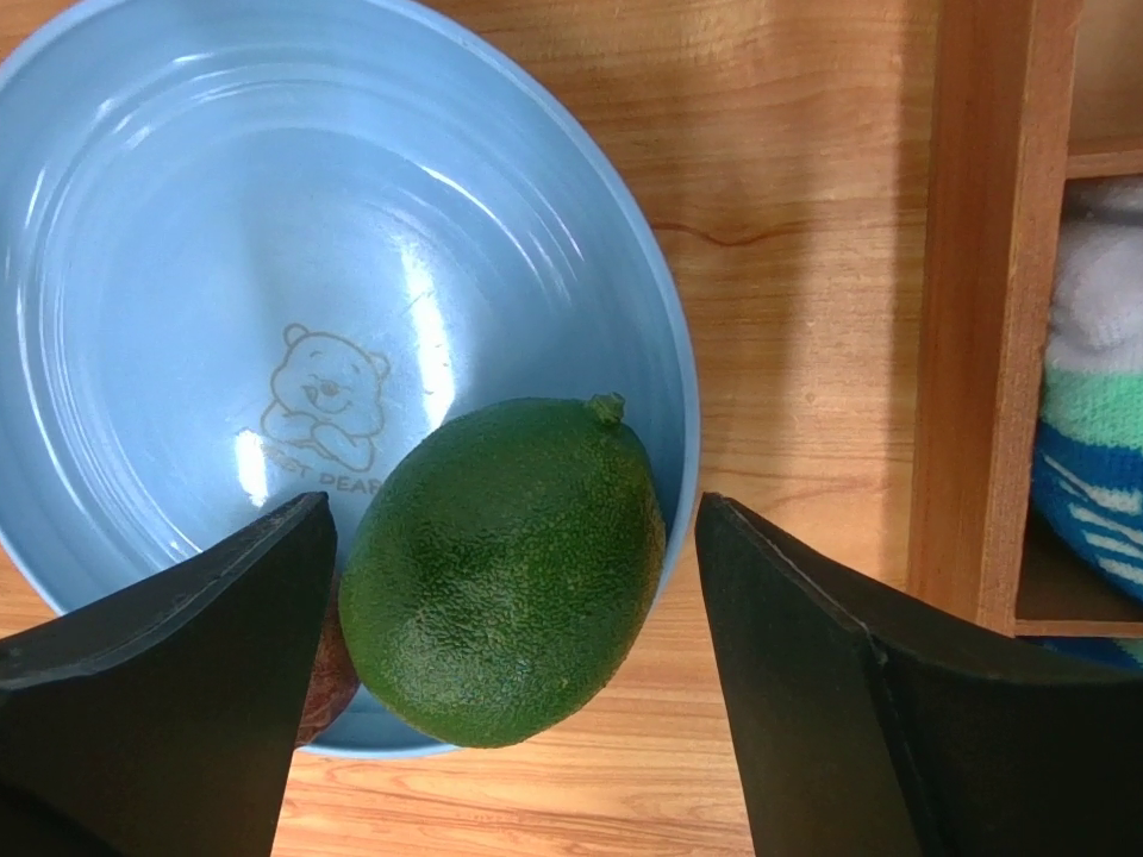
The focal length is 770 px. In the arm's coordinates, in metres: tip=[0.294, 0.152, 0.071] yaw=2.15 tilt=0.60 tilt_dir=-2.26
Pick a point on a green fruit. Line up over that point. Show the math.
Green fruit: at (506, 569)
Where the gripper would land: (511, 513)
Gap right in the picture ≈ 0.000 m
Gap up in the picture ≈ -0.007 m
Picture right, in the arm's axes = (cos(yaw), sin(yaw)) = (cos(2.15), sin(2.15)) = (-0.547, 0.837)
Picture up, in the arm's axes = (-sin(yaw), cos(yaw)) = (-0.837, -0.547)
Move = gap right · picture right + gap up · picture up = 0.000 · (-0.547, 0.837) + (-0.007) · (-0.837, -0.547) = (0.006, 0.004) m
Goal = tip + move = (0.294, 0.152) + (0.006, 0.004) = (0.300, 0.156) m
Length of the move = √(0.006² + 0.004²) = 0.007 m
Lined up before moving (within 0.02 m)? 0.007 < 0.02, so yes
